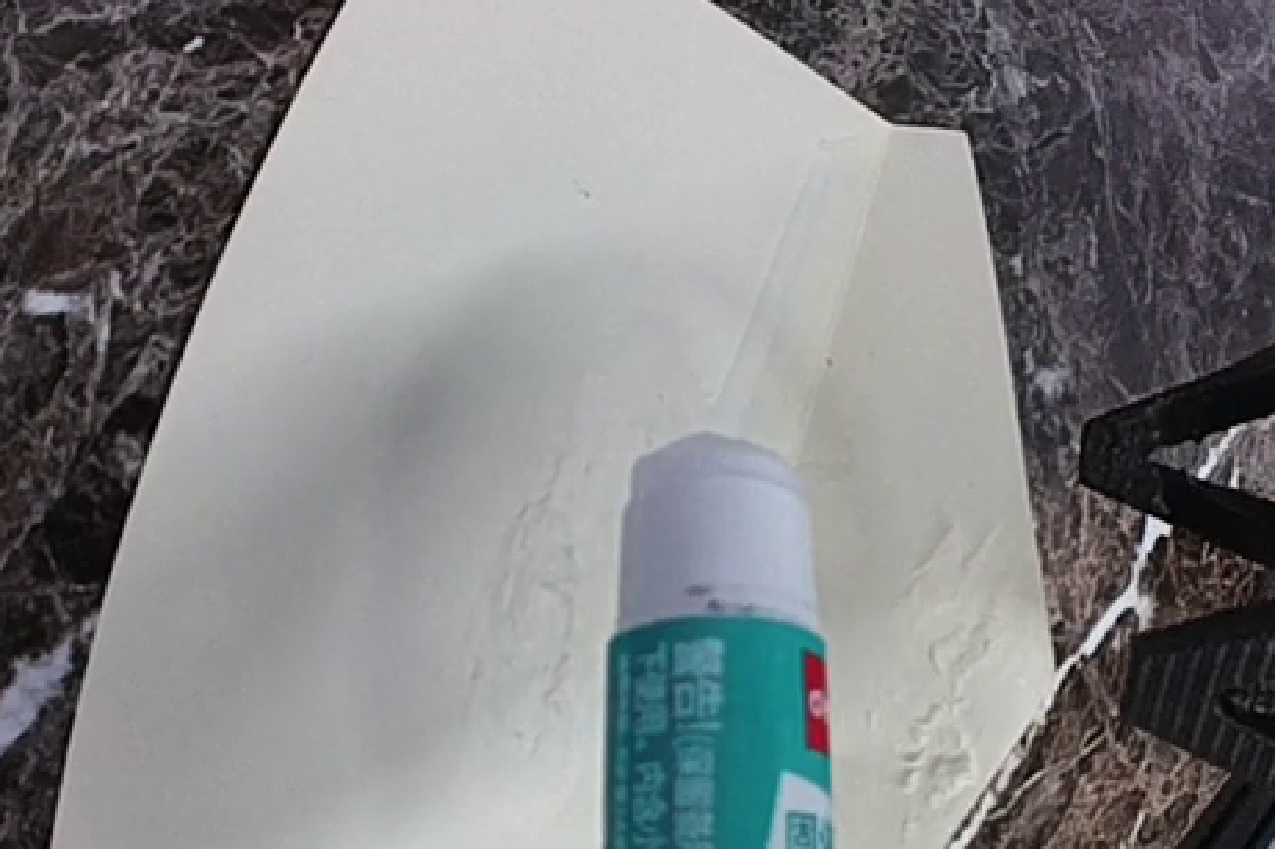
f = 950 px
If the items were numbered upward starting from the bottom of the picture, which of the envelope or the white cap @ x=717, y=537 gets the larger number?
the envelope
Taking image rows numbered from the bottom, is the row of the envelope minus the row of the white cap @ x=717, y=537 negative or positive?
positive
